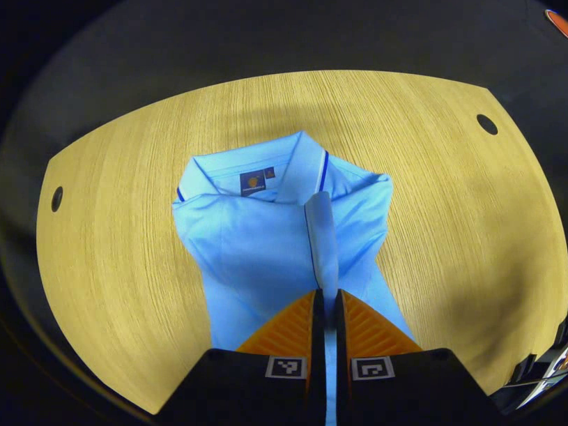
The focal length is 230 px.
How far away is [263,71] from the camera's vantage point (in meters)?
0.307

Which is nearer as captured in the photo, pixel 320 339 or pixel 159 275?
pixel 320 339

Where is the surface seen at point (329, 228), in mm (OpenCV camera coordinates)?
(32, 12, 154)

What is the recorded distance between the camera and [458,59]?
22.4 cm

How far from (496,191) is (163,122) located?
0.555 metres

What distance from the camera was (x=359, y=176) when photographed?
244 mm

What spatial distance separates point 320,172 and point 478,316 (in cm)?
29.9

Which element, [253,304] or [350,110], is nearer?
[253,304]

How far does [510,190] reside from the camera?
21.9 cm

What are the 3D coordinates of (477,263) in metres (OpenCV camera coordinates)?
(0.240, 0.078, 0.198)

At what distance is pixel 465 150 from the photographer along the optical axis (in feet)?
0.818

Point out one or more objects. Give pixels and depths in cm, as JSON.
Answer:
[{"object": "sleeve", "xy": [323, 239], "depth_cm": 15.3}, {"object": "shirt", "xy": [274, 232], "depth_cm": 22.1}, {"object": "pale wood-grain table", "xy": [476, 232], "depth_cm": 21.0}]

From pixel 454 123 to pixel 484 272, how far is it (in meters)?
0.281

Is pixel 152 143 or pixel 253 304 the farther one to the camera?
pixel 152 143

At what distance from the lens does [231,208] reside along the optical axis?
230mm

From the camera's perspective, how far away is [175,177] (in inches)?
10.76

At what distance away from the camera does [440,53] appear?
222 millimetres

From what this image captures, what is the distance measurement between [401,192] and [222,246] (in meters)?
0.216
